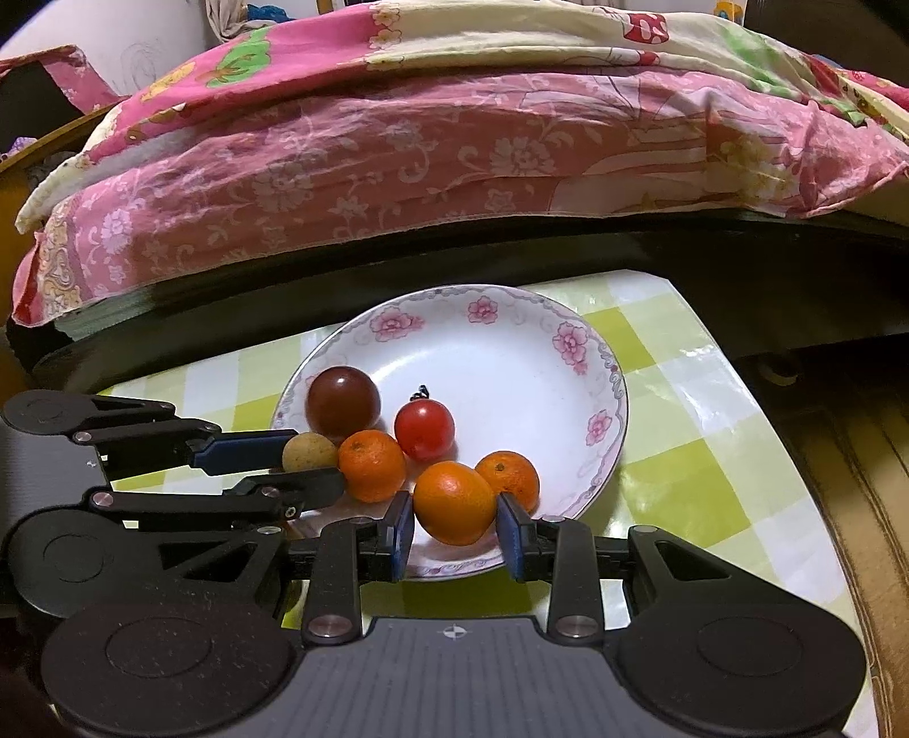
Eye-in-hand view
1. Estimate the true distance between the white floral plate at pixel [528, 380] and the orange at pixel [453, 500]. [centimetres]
The real-world distance between the white floral plate at pixel [528, 380] and the orange at pixel [453, 500] is approximately 11.7 cm.
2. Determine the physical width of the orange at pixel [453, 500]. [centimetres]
The orange at pixel [453, 500] is approximately 3.0 cm in width.
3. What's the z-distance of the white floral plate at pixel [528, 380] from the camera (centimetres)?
The range from the camera to the white floral plate at pixel [528, 380] is 23.7 cm.
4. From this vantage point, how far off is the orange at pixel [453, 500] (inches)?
The depth of the orange at pixel [453, 500] is 5.4 in.
